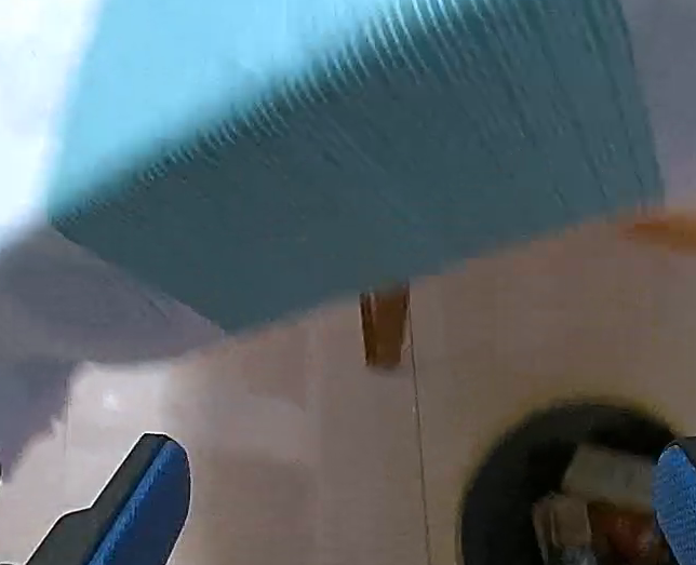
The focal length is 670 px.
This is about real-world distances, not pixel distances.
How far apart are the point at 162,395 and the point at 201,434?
126 mm

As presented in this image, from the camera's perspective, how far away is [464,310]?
919 millimetres

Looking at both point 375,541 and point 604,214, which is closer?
point 604,214

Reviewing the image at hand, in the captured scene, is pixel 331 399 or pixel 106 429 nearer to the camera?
pixel 331 399

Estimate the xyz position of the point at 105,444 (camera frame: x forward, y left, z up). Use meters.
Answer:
(1.212, 0.477, -0.314)

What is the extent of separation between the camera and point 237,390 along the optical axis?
1089mm

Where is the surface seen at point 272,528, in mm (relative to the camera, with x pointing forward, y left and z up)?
(972, 121, -378)

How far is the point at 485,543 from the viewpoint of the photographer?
0.644m

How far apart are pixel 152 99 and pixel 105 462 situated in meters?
1.104

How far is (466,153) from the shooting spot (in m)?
0.251

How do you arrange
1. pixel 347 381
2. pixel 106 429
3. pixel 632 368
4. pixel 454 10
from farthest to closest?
pixel 106 429
pixel 347 381
pixel 632 368
pixel 454 10

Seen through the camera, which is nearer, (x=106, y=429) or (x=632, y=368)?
(x=632, y=368)

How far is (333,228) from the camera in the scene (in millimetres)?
288

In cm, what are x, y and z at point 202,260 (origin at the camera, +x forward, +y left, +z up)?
(30.2, 6.7, 1.0)

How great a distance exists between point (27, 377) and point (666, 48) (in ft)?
1.469

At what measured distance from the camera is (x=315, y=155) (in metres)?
0.249

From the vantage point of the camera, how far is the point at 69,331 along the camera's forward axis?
0.355m

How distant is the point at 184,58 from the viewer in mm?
256

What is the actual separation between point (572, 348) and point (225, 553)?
2.068 feet

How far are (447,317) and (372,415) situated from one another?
7.06 inches

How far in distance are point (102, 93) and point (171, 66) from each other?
4.6cm

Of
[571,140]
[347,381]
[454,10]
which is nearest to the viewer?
[454,10]

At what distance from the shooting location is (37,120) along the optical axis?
0.307 m
